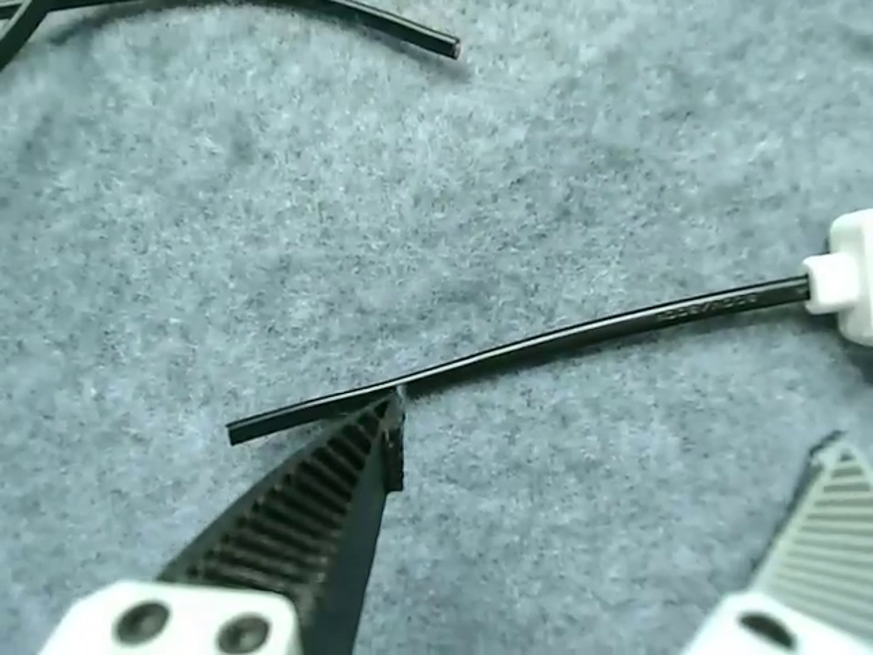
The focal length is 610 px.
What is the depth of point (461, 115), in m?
0.139
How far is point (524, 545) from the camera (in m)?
0.144
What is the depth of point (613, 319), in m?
0.135
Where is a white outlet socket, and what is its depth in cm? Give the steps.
Pixel: (857, 273)
Edge pixels: (838, 217), (838, 326)
Apparent size = 326 - 217 = 109 px
Real size: about 2.3 cm
Depth = focal length * real size / apparent size = 610 * 2.3 / 109 = 12.9 cm
